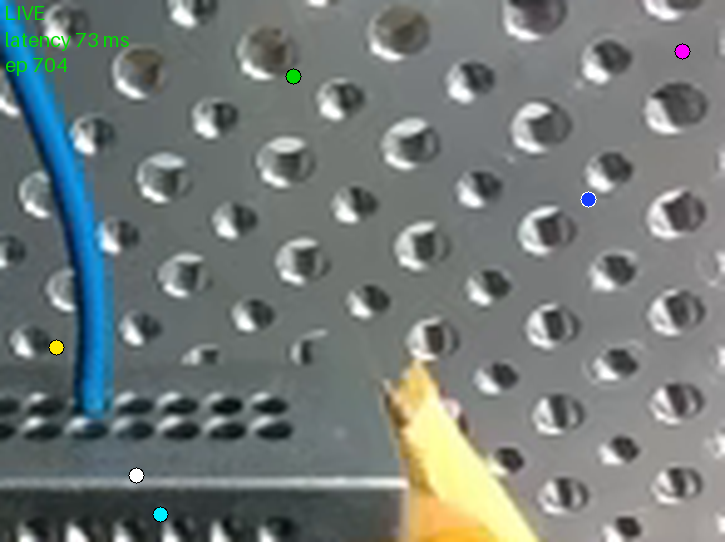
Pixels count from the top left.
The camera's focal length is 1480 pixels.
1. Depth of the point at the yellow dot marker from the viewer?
Close to 26.2 centimetres.
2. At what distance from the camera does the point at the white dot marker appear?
Looks like 11.0 centimetres.
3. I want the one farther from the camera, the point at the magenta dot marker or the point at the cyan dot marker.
The point at the magenta dot marker is further away.
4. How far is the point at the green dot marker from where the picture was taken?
The camera is 23.4 centimetres from the point at the green dot marker.
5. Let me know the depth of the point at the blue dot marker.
About 25.1 centimetres from the camera.
